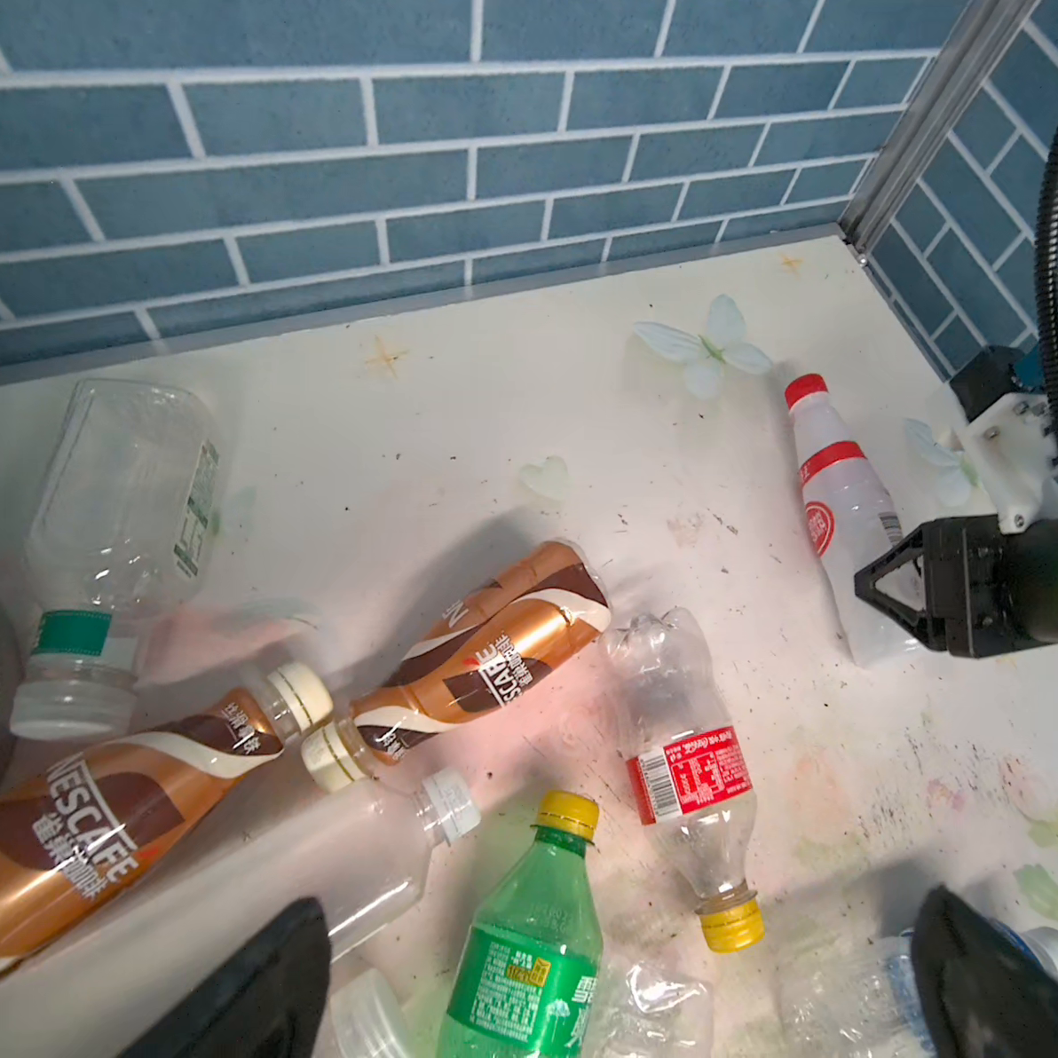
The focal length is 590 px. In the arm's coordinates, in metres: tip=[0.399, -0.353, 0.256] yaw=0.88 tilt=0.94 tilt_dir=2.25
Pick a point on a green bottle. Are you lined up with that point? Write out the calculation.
Green bottle: at (531, 952)
Spot straight below the gripper: (494, 899)
Gap right in the picture ~ 0.015 m
Gap up in the picture ~ -0.019 m
Picture right, in the arm's axes = (cos(yaw), sin(yaw)) = (cos(0.88), sin(0.88)) = (0.637, 0.771)
Picture up, in the arm's axes = (-sin(yaw), cos(yaw)) = (-0.771, 0.637)
Move = gap right * picture right + gap up * picture up = 0.015 * (0.637, 0.771) + (-0.019) * (-0.771, 0.637) = (0.024, -0.001) m
New position = tip + move = (0.399, -0.353) + (0.024, -0.001) = (0.423, -0.354) m
Distance to move = sqrt(0.024**2 + (-0.001)**2) = 0.024 m
Lined up (within 0.02 m)? 0.024 >= 0.02, so no
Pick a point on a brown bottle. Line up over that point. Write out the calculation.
Brown bottle: at (519, 627)
Spot straight below the gripper: (494, 899)
Gap right in the picture ~ 0.001 m
Gap up in the picture ~ 0.115 m
Picture right, in the arm's axes = (cos(yaw), sin(yaw)) = (cos(0.88), sin(0.88)) = (0.637, 0.771)
Picture up, in the arm's axes = (-sin(yaw), cos(yaw)) = (-0.771, 0.637)
Move = gap right * picture right + gap up * picture up = 0.001 * (0.637, 0.771) + 0.115 * (-0.771, 0.637) = (-0.088, 0.074) m
New position = tip + move = (0.399, -0.353) + (-0.088, 0.074) = (0.311, -0.279) m
Distance to move = sqrt((-0.088)**2 + 0.074**2) = 0.115 m
Lined up already (within 0.02 m)? 0.115 >= 0.02, so no
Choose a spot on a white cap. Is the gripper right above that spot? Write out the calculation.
White cap: at (448, 793)
Spot straight below the gripper: (494, 899)
Gap right in the picture ~ -0.025 m
Gap up in the picture ~ 0.041 m
Picture right, in the arm's axes = (cos(yaw), sin(yaw)) = (cos(0.88), sin(0.88)) = (0.637, 0.771)
Picture up, in the arm's axes = (-sin(yaw), cos(yaw)) = (-0.771, 0.637)
Move = gap right * picture right + gap up * picture up = -0.025 * (0.637, 0.771) + 0.041 * (-0.771, 0.637) = (-0.048, 0.007) m
New position = tip + move = (0.399, -0.353) + (-0.048, 0.007) = (0.351, -0.346) m
Distance to move = sqrt((-0.048)**2 + 0.007**2) = 0.049 m
Lined up (within 0.02 m)? 0.049 >= 0.02, so no
